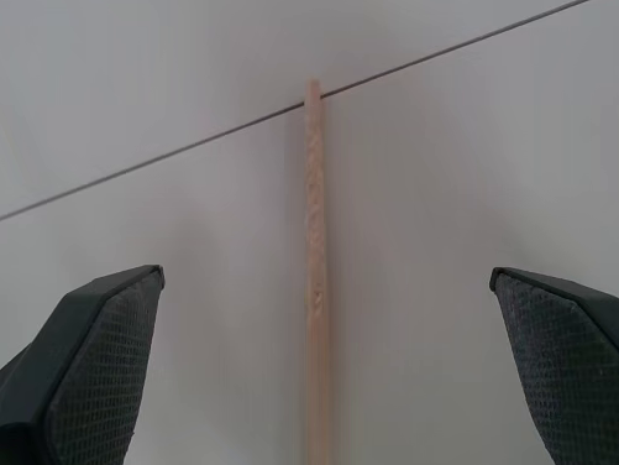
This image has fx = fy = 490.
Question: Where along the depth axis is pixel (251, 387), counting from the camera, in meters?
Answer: Approximately 0.127 m.

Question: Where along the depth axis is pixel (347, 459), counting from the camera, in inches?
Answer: 4.8 in, roughly.

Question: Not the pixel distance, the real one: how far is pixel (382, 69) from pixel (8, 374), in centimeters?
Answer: Estimated: 13.6 cm.

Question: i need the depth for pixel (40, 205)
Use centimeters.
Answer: Depth: 16.1 cm.

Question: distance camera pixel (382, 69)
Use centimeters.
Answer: About 15.8 cm from the camera.

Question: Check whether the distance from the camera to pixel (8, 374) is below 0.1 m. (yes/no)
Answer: Yes

